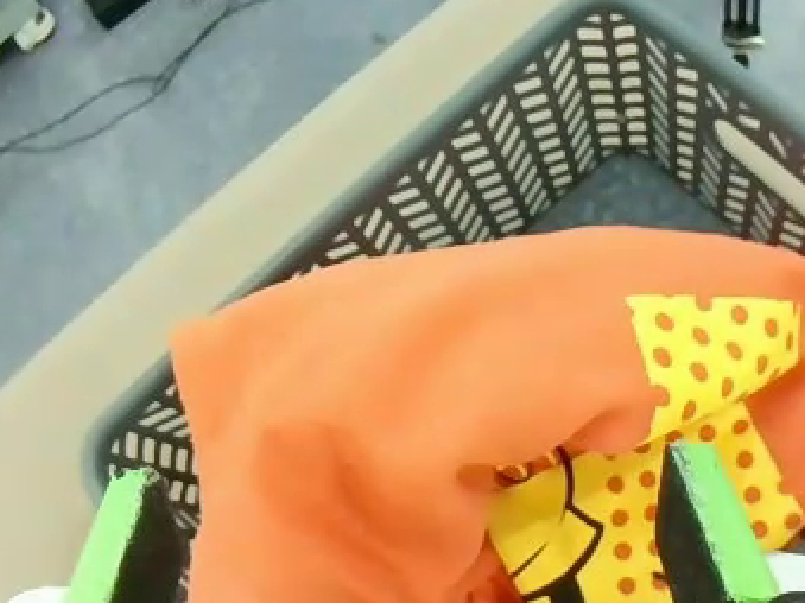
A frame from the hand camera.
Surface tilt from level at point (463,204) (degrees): 89
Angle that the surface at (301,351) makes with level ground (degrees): 34
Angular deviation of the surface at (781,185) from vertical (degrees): 3
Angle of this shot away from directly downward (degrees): 26
